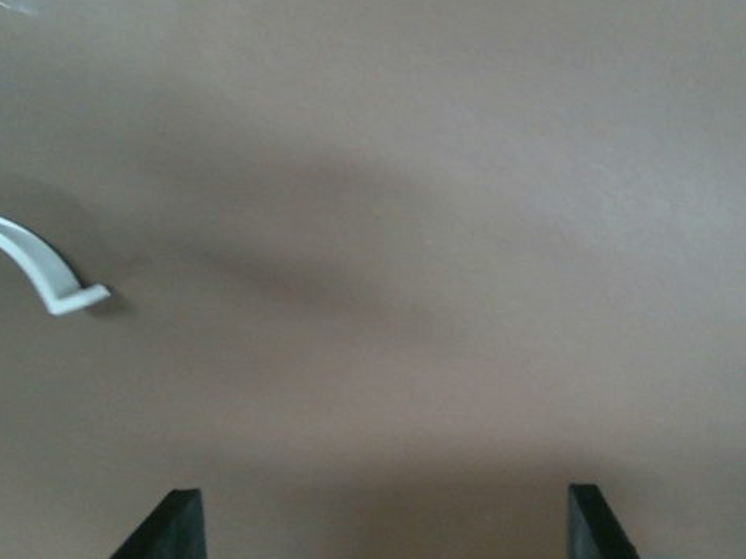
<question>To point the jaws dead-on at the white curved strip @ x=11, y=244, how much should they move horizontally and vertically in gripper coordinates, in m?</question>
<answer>0.244 to the left / 0.057 up</answer>
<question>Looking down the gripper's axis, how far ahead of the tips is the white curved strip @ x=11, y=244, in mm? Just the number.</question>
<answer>212</answer>
